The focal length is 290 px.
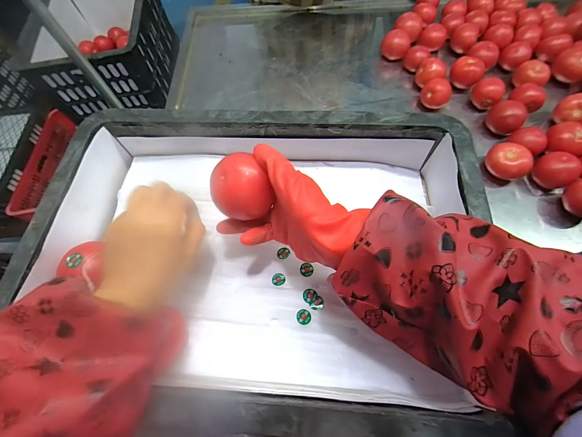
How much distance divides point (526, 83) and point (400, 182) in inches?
18.50

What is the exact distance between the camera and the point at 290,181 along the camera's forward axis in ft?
0.84

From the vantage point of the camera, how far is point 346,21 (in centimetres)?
86.8

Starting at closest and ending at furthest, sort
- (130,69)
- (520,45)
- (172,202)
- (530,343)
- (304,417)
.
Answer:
(530,343) → (304,417) → (172,202) → (520,45) → (130,69)

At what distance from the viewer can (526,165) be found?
540mm

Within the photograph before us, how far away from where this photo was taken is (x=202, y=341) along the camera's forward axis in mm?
322

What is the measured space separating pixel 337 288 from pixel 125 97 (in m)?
0.93

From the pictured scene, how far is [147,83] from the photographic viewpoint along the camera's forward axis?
83.7 cm

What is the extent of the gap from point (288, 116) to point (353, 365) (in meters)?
0.30

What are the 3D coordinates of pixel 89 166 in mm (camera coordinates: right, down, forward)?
(-258, -67, 370)

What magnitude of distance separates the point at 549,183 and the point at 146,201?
696 millimetres

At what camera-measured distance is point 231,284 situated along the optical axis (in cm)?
35.6

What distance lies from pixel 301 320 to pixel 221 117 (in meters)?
0.27

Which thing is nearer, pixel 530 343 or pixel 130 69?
pixel 530 343

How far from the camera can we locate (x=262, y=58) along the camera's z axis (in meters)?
0.79

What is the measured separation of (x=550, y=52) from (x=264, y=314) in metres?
0.86

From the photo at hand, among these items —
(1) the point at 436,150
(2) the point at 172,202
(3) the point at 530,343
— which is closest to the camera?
(3) the point at 530,343

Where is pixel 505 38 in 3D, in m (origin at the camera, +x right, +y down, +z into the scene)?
(0.495, -0.415, 0.668)

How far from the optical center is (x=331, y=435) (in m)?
0.23

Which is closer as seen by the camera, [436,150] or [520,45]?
[436,150]

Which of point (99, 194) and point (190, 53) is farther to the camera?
point (190, 53)

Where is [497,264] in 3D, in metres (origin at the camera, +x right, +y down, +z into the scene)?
(0.143, 0.032, 0.199)

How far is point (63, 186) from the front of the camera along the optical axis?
1.117 feet
